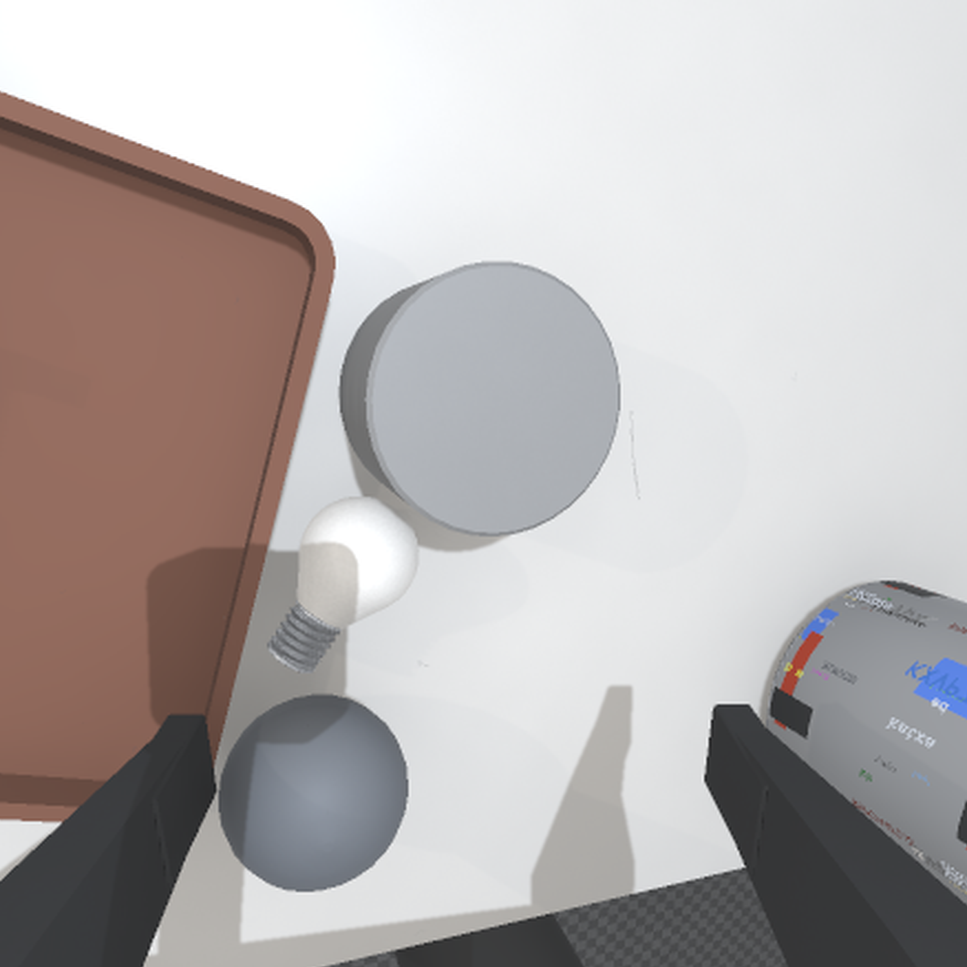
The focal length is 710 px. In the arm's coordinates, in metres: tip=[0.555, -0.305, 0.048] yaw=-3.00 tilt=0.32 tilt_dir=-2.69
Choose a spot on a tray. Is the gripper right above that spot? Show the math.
Tray: pixel (20, 444)
Where the gripper would land: (415, 672)
Gap right in the image ≈ -0.077 m
Gap up in the image ≈ 0.061 m
Image right, in the arm's axes = (cos(yaw), sin(yaw)) = (cos(-3.00), sin(-3.00)) = (-0.990, -0.141)
Image up, in the arm's axes = (-sin(yaw), cos(yaw)) = (0.141, -0.990)
Move = gap right × image right + gap up × image up = -0.077 × (-0.990, -0.141) + 0.061 × (0.141, -0.990) = (0.085, -0.050) m
Goal = tip + move = (0.555, -0.305) + (0.085, -0.050) = (0.640, -0.355) m
Distance to move = √(0.085² + (-0.050)²) = 0.099 m
Lined up (within 0.02 m)? 0.099 ≥ 0.02, so no
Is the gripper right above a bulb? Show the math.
Bulb: pixel (345, 575)
Where the gripper would land: (415, 672)
Gap right in the image ≈ -0.019 m
Gap up in the image ≈ 0.035 m
Image right, in the arm's axes = (cos(yaw), sin(yaw)) = (cos(-3.00), sin(-3.00)) = (-0.990, -0.141)
Image up, in the arm's axes = (-sin(yaw), cos(yaw)) = (0.141, -0.990)
Move = gap right × image right + gap up × image up = -0.019 × (-0.990, -0.141) + 0.035 × (0.141, -0.990) = (0.024, -0.032) m
Goal = tip + move = (0.555, -0.305) + (0.024, -0.032) = (0.579, -0.337) m
Distance to move = √(0.024² + (-0.032)²) = 0.040 m
Lined up (within 0.02 m)? 0.040 ≥ 0.02, so no
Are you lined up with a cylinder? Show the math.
Cylinder: pixel (482, 396)
Where the gripper would land: (415, 672)
Gap right in the image ≈ 0.006 m
Gap up in the image ≈ 0.070 m
Image right, in the arm's axes = (cos(yaw), sin(yaw)) = (cos(-3.00), sin(-3.00)) = (-0.990, -0.141)
Image up, in the arm's axes = (-sin(yaw), cos(yaw)) = (0.141, -0.990)
Move = gap right × image right + gap up × image up = 0.006 × (-0.990, -0.141) + 0.070 × (0.141, -0.990) = (0.004, -0.070) m
Goal = tip + move = (0.555, -0.305) + (0.004, -0.070) = (0.559, -0.375) m
Distance to move = √(0.004² + (-0.070)²) = 0.070 m
Lined up (within 0.02 m)? 0.070 ≥ 0.02, so no
